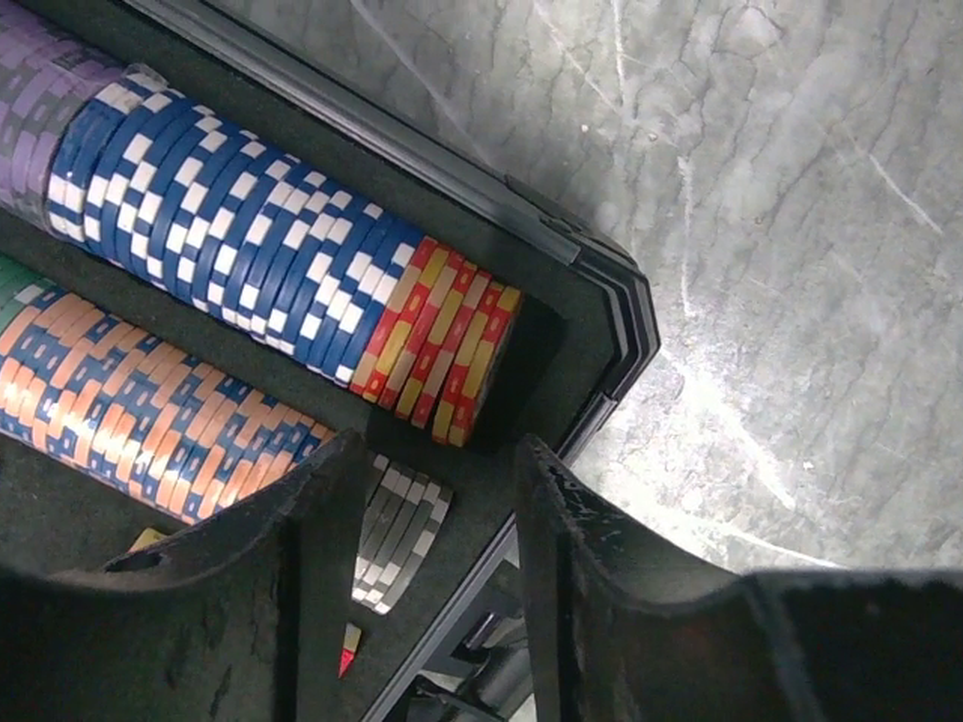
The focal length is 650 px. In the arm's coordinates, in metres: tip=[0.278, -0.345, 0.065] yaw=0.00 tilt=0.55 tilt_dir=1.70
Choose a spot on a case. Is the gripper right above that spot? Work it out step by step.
Case: at (581, 352)
Spot straight below the gripper: (439, 441)
Offset right in the picture ≈ 0.032 m
Offset up in the picture ≈ 0.021 m
Picture right, in the arm's axes = (cos(yaw), sin(yaw)) = (cos(0.00), sin(0.00)) = (1.000, 0.000)
Picture up, in the arm's axes = (-sin(yaw), cos(yaw)) = (0.000, 1.000)
Move = offset right · picture right + offset up · picture up = 0.032 · (1.000, 0.000) + 0.021 · (0.000, 1.000) = (0.032, 0.021) m
Target = tip + move = (0.278, -0.345) + (0.032, 0.021) = (0.310, -0.324) m
Distance to move = √(0.032² + 0.021²) = 0.038 m
Lined up (within 0.02 m)? 0.038 ≥ 0.02, so no
